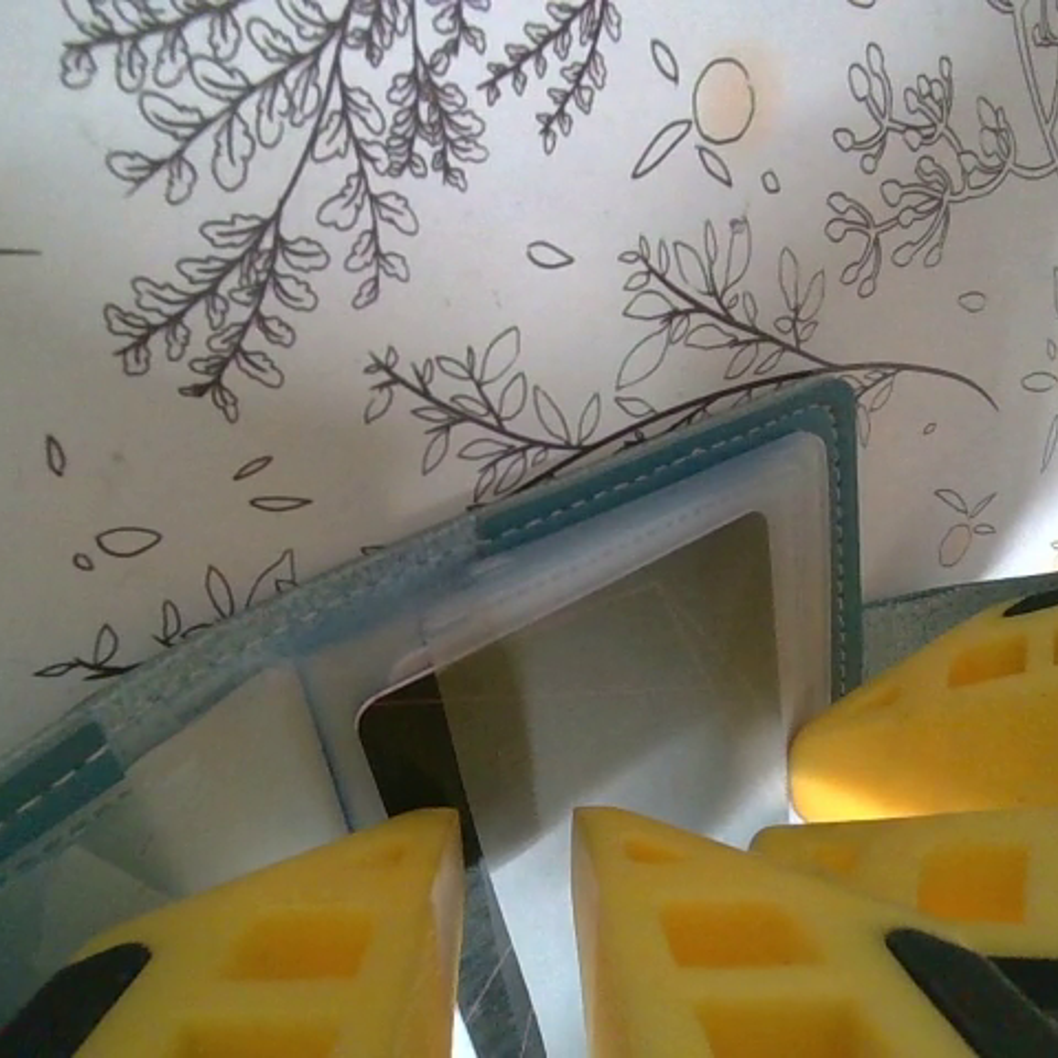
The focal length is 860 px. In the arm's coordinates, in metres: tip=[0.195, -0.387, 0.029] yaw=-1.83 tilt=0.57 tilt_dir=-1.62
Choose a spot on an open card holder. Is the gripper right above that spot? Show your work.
Open card holder: at (671, 497)
Going straight down, the gripper lands at: (494, 820)
Gap right in the image ≈ 0.028 m
Gap up in the image ≈ 0.032 m
Image right, in the arm's axes = (cos(yaw), sin(yaw)) = (cos(-1.83), sin(-1.83)) = (-0.256, -0.967)
Image up, in the arm's axes = (-sin(yaw), cos(yaw)) = (0.967, -0.256)
Move = gap right × image right + gap up × image up = 0.028 × (-0.256, -0.967) + 0.032 × (0.967, -0.256) = (0.024, -0.035) m
Target = tip + move = (0.195, -0.387) + (0.024, -0.035) = (0.219, -0.422) m
Distance to move = √(0.024² + (-0.035)²) = 0.042 m
Lined up (within 0.02 m)? 0.042 ≥ 0.02, so no
